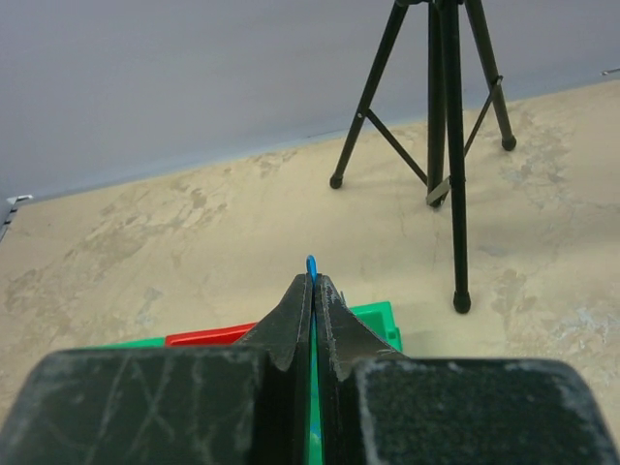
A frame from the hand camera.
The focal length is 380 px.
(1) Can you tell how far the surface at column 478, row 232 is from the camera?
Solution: The range from the camera to the surface at column 478, row 232 is 47.6 centimeters.
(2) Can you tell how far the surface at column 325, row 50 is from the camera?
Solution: The range from the camera to the surface at column 325, row 50 is 55.8 centimeters.
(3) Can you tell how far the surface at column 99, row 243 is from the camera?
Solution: The range from the camera to the surface at column 99, row 243 is 62.7 centimeters.
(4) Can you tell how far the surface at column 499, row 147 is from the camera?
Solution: The range from the camera to the surface at column 499, row 147 is 54.3 centimeters.
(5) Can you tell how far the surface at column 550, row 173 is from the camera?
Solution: The range from the camera to the surface at column 550, row 173 is 49.8 centimeters.
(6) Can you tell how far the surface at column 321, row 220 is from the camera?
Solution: The range from the camera to the surface at column 321, row 220 is 54.5 centimeters.
